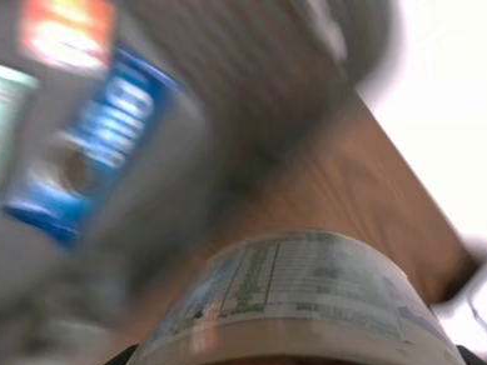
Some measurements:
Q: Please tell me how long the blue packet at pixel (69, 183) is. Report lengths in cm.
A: 20.2 cm.
